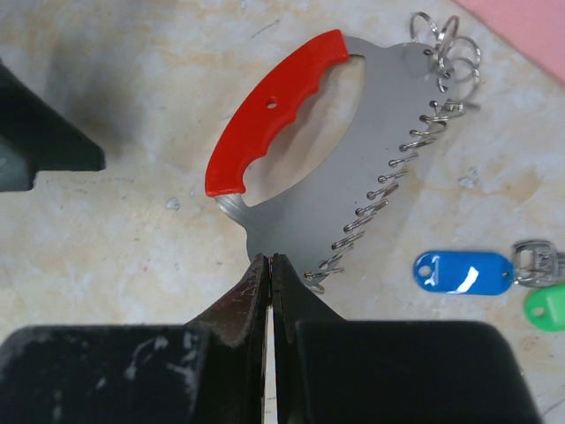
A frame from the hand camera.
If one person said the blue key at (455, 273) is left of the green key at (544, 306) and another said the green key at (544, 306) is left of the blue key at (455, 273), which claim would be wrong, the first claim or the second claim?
the second claim

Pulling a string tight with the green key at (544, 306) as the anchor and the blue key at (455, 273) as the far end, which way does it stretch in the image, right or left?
left

